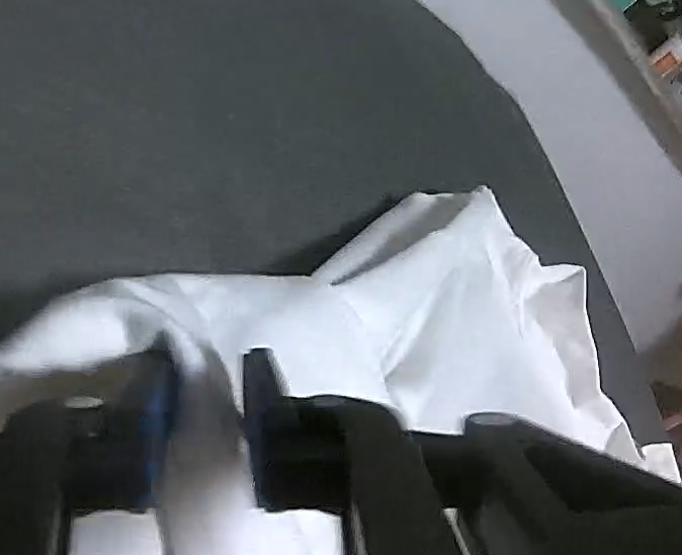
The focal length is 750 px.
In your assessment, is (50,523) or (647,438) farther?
(647,438)

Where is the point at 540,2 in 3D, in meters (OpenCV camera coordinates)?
(0.219, -0.281, 0.737)

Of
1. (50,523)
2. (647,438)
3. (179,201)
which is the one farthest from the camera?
(647,438)

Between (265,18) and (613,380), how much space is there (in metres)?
0.373

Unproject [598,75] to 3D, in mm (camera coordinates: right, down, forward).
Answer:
(322, -236, 861)

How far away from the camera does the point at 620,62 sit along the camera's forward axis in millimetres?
852

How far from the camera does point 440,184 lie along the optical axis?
1.500 feet

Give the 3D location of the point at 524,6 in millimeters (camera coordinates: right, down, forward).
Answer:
(201, -276, 737)

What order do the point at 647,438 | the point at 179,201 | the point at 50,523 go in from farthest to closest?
the point at 647,438
the point at 179,201
the point at 50,523

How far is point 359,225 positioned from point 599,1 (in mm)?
535

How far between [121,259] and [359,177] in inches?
7.03

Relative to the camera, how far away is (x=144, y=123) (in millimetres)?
257

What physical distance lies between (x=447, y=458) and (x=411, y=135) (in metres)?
0.384

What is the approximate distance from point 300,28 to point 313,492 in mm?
357

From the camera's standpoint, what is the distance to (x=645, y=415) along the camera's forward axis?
1.859 feet

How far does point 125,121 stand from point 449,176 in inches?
10.71

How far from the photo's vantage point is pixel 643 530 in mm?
68

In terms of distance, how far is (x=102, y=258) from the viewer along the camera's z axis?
211mm

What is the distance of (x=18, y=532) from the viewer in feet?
0.207

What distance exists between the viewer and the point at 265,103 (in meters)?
0.335

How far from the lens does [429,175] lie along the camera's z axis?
17.71 inches
